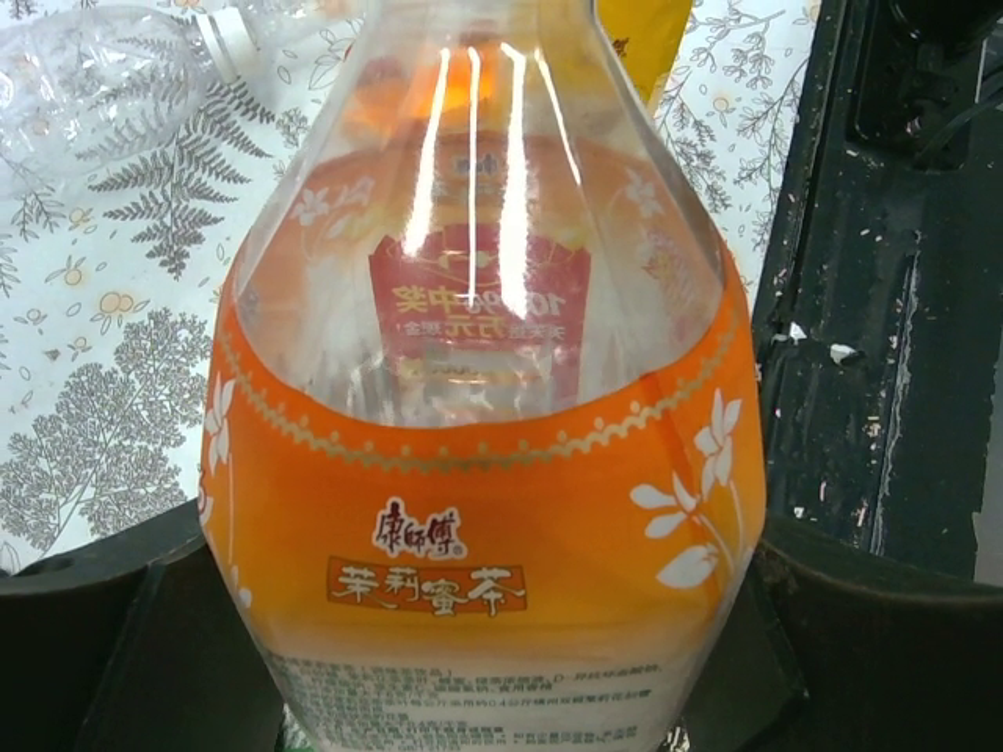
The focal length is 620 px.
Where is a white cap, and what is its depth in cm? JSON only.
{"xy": [228, 38], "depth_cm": 29.6}
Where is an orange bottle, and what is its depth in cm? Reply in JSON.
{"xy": [481, 508], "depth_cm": 6.2}
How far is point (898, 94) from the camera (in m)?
0.361
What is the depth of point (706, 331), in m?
0.070
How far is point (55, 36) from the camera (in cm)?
33.6
